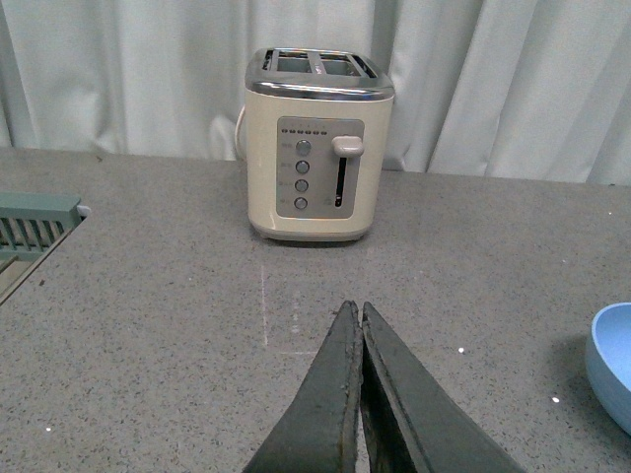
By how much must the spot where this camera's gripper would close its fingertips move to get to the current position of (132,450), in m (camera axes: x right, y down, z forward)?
(-0.132, 0.120, 0.157)

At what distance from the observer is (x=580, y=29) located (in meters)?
0.564

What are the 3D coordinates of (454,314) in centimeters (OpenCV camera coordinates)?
(14.0, 7.3, 39.5)

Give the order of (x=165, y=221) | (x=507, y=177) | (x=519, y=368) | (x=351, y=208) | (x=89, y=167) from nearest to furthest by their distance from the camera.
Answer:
(x=519, y=368)
(x=351, y=208)
(x=165, y=221)
(x=89, y=167)
(x=507, y=177)

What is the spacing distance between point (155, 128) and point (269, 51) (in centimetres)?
24.6

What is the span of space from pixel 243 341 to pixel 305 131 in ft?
0.684

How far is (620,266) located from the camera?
0.492m

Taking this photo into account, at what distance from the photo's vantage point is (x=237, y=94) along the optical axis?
2.088 ft

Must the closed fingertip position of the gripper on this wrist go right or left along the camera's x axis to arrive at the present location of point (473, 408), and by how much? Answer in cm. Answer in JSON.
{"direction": "right", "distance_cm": 11.3}

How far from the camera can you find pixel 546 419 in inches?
11.75

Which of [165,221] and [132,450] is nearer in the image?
[132,450]

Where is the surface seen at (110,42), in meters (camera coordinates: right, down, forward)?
(-0.309, -0.302, 0.589)

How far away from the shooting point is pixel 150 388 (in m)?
0.299

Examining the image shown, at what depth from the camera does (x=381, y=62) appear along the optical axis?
23.96 inches

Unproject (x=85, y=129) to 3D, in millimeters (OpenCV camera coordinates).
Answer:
(-388, -190, 659)

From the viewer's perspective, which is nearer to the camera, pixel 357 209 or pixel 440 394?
pixel 440 394

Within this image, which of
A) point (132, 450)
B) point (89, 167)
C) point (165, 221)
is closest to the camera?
point (132, 450)

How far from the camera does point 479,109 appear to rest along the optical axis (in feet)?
2.049

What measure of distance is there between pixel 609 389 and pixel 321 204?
295mm

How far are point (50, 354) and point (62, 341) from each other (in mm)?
14

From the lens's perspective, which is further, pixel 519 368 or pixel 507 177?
pixel 507 177

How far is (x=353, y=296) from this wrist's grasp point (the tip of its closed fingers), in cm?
31.0

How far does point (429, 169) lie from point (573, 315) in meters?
0.368

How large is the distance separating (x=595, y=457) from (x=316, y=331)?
226 mm

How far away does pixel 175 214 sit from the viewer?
0.526 metres

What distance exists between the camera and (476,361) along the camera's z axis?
34.4cm

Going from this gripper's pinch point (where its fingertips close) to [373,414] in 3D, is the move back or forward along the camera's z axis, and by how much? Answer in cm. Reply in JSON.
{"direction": "back", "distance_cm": 2.2}
